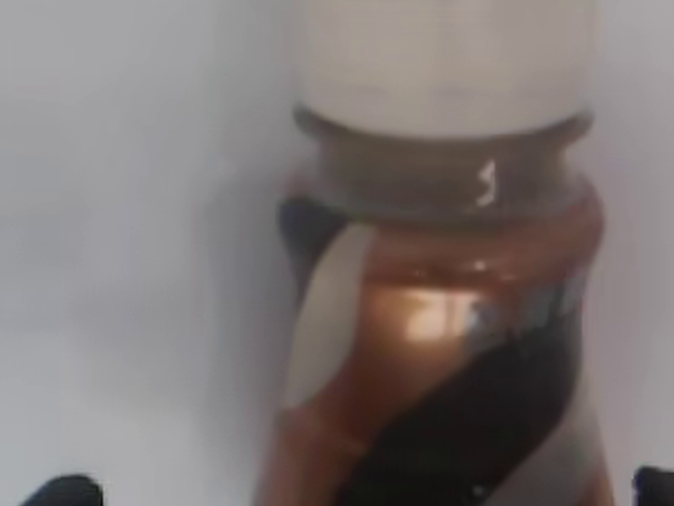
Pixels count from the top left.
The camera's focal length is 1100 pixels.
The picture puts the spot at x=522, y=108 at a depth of 4.3 in.
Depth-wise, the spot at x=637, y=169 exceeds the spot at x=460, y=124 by 1.8 in.
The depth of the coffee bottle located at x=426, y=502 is 4.8 in.
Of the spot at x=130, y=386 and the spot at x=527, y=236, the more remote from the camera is the spot at x=130, y=386.
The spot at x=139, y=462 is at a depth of 6.9 in.
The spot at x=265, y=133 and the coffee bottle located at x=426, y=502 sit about 2.3 in from each other.
